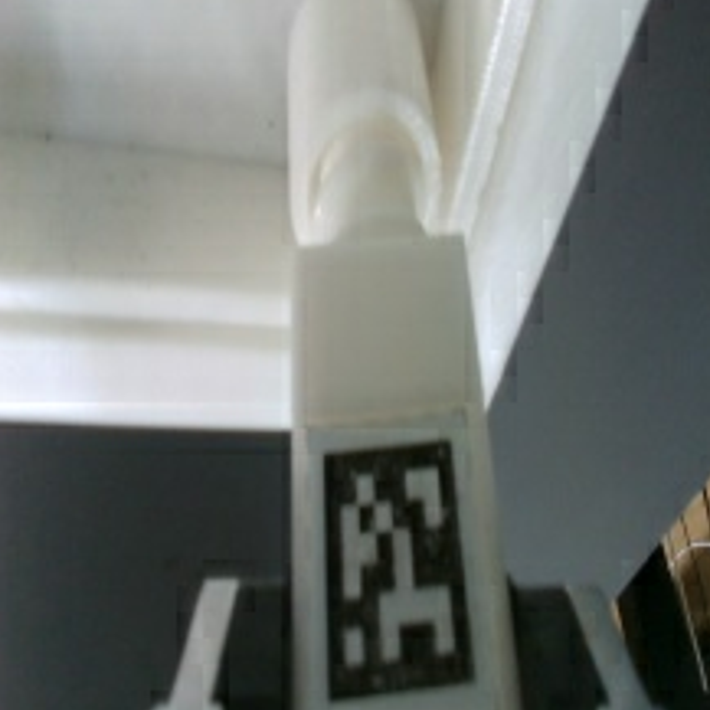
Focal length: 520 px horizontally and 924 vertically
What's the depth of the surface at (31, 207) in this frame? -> 0.121 meters
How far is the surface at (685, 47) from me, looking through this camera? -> 0.140 meters
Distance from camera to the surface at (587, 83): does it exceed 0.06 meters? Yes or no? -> yes
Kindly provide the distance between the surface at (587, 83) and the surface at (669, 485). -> 0.214 meters
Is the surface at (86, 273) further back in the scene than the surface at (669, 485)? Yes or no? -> no
